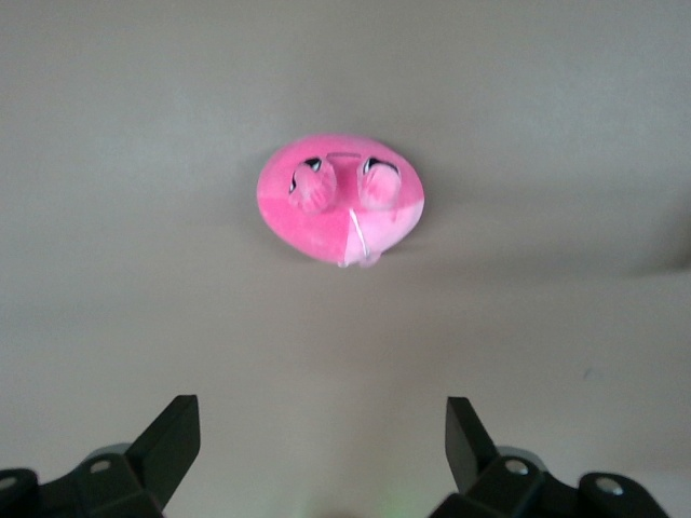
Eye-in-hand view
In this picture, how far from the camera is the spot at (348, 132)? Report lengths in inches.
about 21.2 inches
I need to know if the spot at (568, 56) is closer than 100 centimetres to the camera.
yes
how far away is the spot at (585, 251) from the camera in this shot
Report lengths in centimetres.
about 56.7 centimetres
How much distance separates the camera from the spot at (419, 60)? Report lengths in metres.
about 0.517 metres
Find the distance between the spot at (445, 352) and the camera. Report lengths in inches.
about 23.8 inches
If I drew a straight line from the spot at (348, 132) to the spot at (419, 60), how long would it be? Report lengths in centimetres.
about 12.3 centimetres
